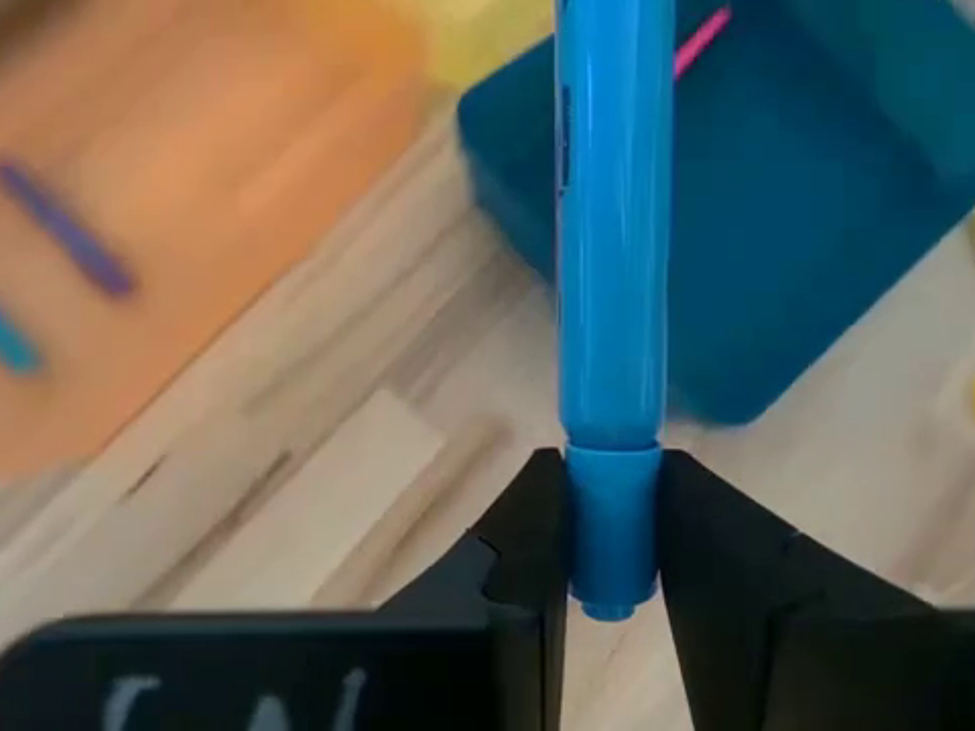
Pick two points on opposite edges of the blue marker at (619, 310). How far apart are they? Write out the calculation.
Actual span ~ 1.6 cm
Opposite edges: (559, 310), (667, 310)
Span in pixels = 667 - 559 = 108 px
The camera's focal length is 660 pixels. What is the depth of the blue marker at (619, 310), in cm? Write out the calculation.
Distance from the camera = focal length * actual span / span in pixels = 660 * 1.6 / 108 = 9.8 cm
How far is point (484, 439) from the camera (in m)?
0.32
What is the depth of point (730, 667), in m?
0.07
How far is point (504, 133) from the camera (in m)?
0.29
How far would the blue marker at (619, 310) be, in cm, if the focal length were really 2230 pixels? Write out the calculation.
Distance from the camera = focal length * actual span / span in pixels = 2230 * 1.6 / 108 = 33.0 cm
